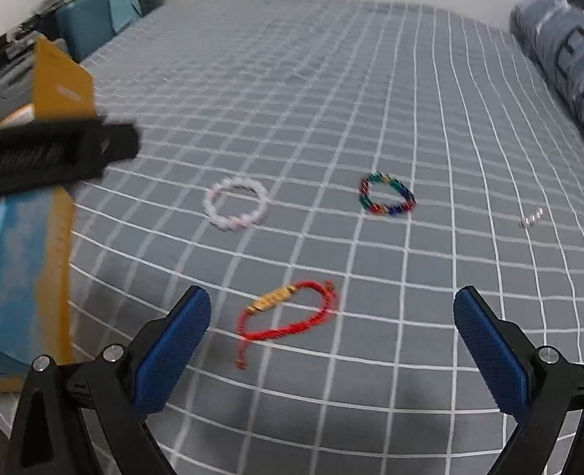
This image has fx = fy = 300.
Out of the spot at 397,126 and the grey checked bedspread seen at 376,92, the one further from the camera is the grey checked bedspread seen at 376,92.
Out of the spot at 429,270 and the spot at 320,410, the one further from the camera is the spot at 429,270.
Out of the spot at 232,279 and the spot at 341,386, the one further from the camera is the spot at 232,279.
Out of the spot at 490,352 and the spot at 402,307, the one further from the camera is the spot at 402,307.
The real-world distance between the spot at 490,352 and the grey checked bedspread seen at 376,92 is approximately 524mm.
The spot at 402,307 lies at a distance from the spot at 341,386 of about 85mm.
